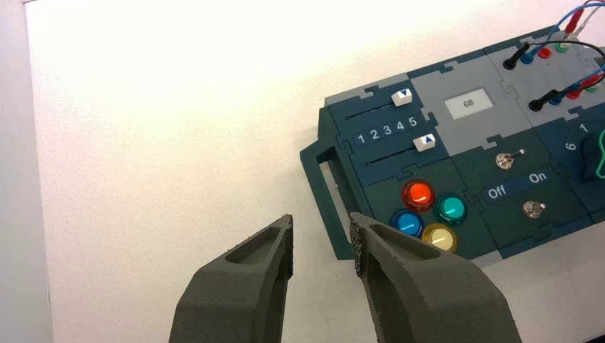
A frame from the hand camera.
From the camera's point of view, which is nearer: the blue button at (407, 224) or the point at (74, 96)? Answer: the blue button at (407, 224)
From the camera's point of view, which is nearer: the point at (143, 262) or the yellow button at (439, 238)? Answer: the yellow button at (439, 238)
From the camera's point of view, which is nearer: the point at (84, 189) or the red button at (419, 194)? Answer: the red button at (419, 194)
